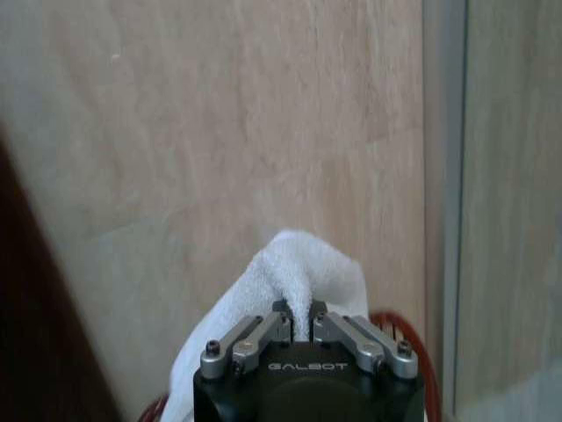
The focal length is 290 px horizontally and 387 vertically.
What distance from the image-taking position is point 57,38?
28.8 cm

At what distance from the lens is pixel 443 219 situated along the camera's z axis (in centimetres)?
41.2

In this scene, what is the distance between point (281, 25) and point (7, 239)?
1.153 feet

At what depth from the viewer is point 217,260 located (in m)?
0.386

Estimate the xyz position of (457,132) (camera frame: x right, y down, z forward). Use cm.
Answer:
(22.7, -8.2, 37.4)

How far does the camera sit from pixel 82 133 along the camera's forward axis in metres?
0.313

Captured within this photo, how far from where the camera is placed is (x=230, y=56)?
32.8 cm

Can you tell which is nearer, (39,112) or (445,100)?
(39,112)

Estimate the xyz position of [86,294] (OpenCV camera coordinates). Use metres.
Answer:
(-0.253, 0.076, 0.357)

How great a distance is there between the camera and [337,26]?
0.346 m

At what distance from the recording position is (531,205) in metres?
0.422

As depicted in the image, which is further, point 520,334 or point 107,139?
point 520,334

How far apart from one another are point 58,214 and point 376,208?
1.347 feet

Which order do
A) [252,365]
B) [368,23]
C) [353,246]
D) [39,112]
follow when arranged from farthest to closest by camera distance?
[353,246], [368,23], [39,112], [252,365]

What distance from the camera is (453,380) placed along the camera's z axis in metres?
0.492

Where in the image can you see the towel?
(299,265)

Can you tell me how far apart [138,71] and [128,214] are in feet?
0.415

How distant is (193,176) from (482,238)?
16.22 inches
